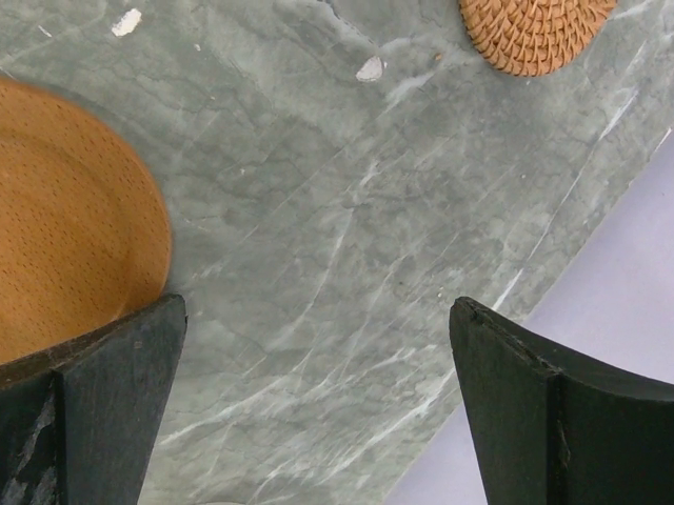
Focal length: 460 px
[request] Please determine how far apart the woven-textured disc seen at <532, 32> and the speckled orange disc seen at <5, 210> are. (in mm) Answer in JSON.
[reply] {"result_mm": 183}
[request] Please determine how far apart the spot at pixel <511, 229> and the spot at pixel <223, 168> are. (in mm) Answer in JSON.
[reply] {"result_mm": 155}
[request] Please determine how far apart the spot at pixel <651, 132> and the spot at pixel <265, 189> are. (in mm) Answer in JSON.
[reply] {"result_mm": 239}
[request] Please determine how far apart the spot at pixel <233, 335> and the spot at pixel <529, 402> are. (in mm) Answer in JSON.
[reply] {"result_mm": 111}
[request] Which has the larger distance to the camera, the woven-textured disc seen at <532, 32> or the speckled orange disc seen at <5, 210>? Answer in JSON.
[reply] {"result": "woven-textured disc"}
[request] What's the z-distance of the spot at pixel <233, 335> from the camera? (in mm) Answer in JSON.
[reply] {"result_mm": 170}
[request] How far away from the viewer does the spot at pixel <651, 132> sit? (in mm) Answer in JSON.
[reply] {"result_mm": 262}
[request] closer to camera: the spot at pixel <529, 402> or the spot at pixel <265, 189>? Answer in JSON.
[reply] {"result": "spot at pixel <529, 402>"}
